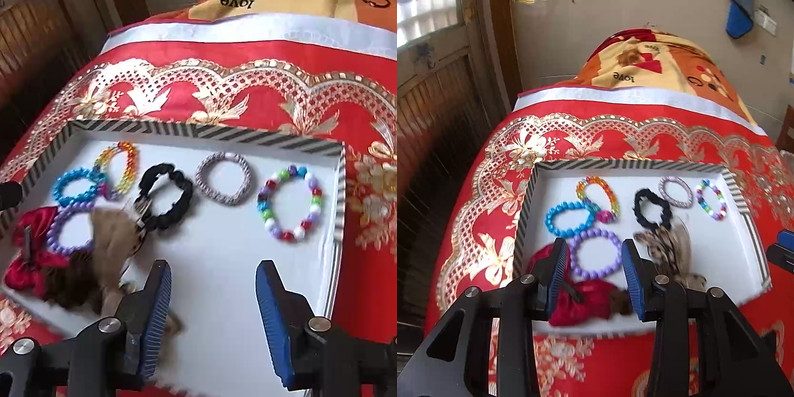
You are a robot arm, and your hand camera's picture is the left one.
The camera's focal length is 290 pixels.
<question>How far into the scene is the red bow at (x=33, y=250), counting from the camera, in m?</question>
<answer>0.263 m</answer>
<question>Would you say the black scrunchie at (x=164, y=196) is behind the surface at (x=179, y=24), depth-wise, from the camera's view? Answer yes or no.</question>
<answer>No</answer>
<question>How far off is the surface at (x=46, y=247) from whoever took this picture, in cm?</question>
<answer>27.4 cm</answer>
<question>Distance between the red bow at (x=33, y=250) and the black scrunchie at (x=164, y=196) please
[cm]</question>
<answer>14.9 cm</answer>
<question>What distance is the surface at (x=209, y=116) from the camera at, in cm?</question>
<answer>34.8 cm</answer>
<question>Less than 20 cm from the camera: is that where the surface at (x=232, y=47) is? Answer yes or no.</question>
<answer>No</answer>
